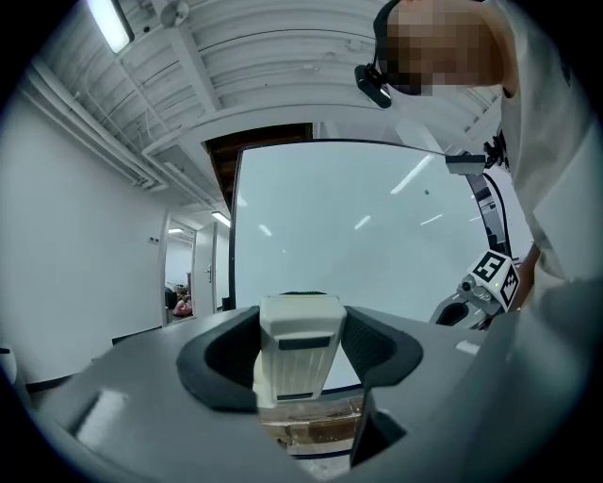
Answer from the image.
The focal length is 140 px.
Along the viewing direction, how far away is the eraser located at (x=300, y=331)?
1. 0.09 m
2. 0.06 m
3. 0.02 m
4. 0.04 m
1
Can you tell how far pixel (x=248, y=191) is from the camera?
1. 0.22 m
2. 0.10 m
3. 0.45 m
3
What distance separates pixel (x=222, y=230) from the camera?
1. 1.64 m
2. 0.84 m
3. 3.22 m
3
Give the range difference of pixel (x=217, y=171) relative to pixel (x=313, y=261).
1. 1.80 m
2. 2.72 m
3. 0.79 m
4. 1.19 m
4
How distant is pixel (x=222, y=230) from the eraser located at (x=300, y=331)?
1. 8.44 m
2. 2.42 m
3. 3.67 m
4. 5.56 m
3
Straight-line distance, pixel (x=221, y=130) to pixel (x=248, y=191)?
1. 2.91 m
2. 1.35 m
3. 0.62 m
2
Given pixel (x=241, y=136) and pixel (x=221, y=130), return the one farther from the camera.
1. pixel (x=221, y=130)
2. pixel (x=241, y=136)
2
